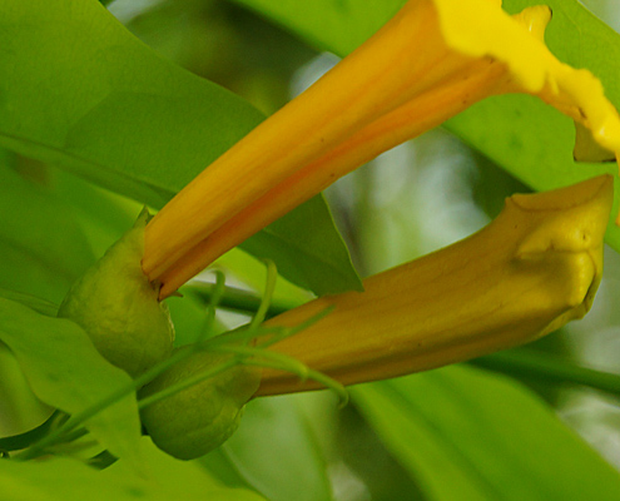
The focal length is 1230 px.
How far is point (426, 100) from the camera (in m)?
0.137
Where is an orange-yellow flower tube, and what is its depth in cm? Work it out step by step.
Pixel: (461, 296)
Opposite edges: (261, 383), (604, 231)
Size in pixels = √((604 − 261)² + (383 − 231)²) = 375 px
Physical size ≈ 4.5 cm
Depth = focal length × physical size ÷ size in pixels = 1230 × 4.5 ÷ 375 = 14.8 cm
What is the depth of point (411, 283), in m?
0.151
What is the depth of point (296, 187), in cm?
14.2
